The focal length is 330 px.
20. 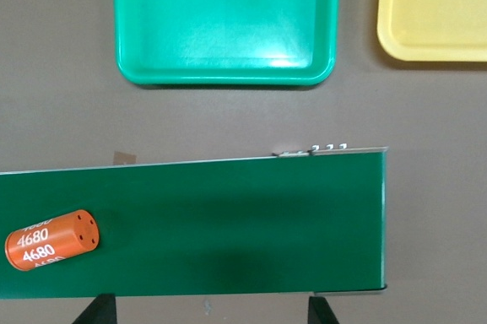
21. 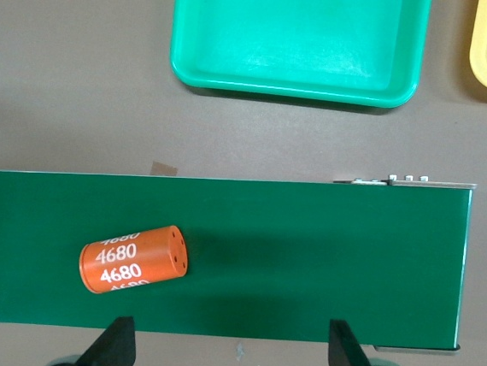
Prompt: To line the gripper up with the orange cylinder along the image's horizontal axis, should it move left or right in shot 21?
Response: left

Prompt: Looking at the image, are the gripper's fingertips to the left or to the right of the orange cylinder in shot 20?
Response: right

